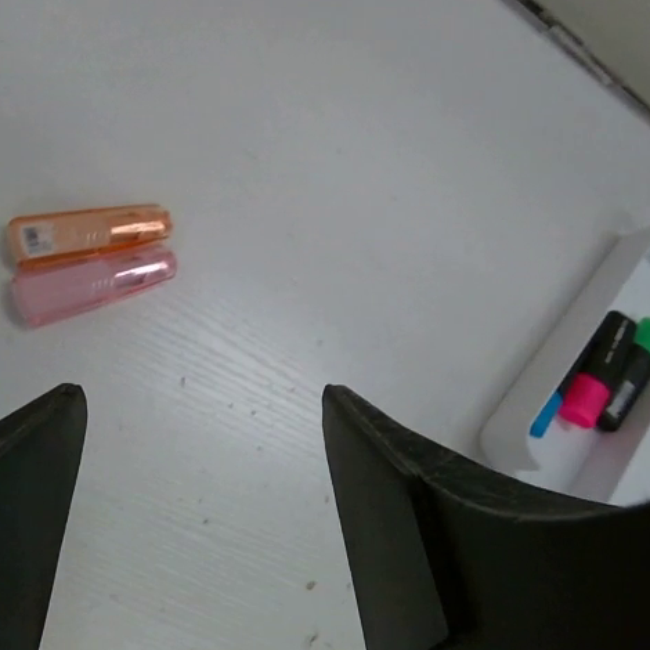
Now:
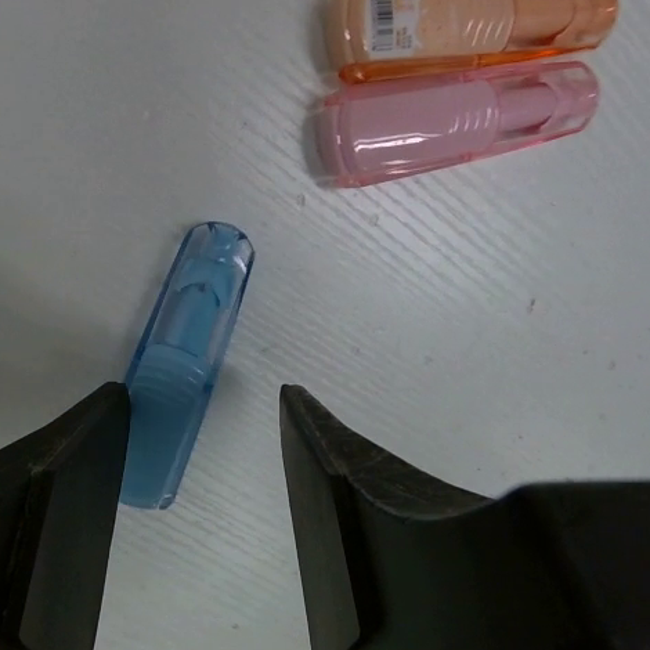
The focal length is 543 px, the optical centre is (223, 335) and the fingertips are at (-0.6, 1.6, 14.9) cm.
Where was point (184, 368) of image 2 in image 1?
out of view
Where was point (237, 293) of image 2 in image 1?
out of view
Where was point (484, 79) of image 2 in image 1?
[103, 259]
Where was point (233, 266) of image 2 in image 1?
out of view
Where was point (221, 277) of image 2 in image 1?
out of view
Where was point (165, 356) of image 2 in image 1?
out of view
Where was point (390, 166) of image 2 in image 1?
[56, 312]
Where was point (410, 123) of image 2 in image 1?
[62, 287]
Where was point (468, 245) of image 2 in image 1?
[126, 350]
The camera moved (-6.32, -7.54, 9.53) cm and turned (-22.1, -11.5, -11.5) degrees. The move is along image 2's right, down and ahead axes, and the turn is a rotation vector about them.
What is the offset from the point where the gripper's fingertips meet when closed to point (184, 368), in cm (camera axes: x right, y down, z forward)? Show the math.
Same point in image 1: out of view, so can't triangulate
Depth ≈ 14.6 cm
Right of the camera = (x - centre x) × depth / focal length = (184 - 223) × 14.6 / 543 = -1.0 cm
Down from the camera = (y - centre y) × depth / focal length = (368 - 335) × 14.6 / 543 = 0.9 cm
From the fingertips = (right, down, depth) - fingertips = (-1.0, 0.9, 14.6) - (-0.6, 1.6, 14.9) = (-0.4, -0.7, -0.3) cm
Between the fingers? yes
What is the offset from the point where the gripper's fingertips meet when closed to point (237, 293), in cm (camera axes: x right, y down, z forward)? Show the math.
Same point in image 1: out of view, so can't triangulate
Depth ≈ 15.4 cm
Right of the camera = (x - centre x) × depth / focal length = (237 - 223) × 15.4 / 543 = 0.4 cm
Down from the camera = (y - centre y) × depth / focal length = (293 - 335) × 15.4 / 543 = -1.2 cm
From the fingertips = (right, down, depth) - fingertips = (0.4, -1.2, 15.4) - (-0.6, 1.6, 14.9) = (1.0, -2.8, 0.5) cm
Between the fingers? no
